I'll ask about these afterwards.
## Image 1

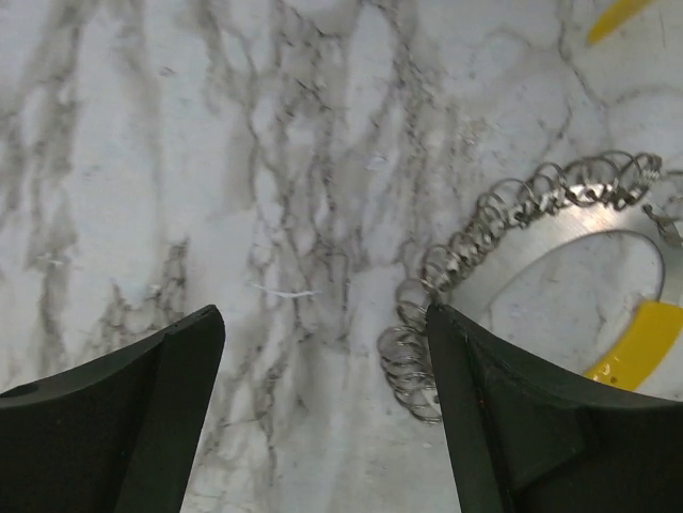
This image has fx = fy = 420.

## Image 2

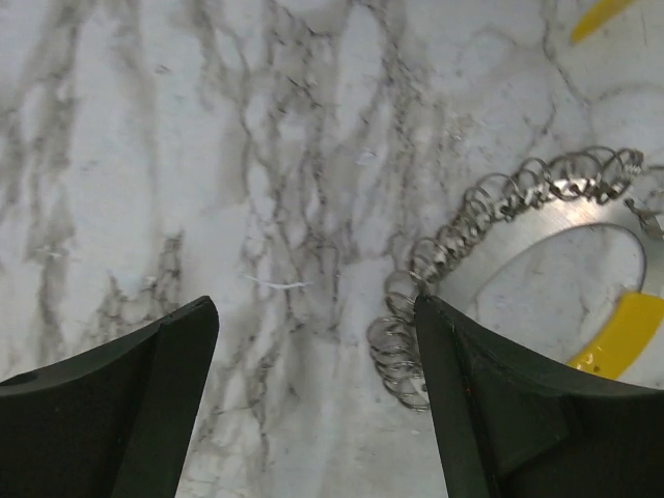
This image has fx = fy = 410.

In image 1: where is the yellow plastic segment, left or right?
Right.

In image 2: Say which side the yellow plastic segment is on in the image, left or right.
Right.

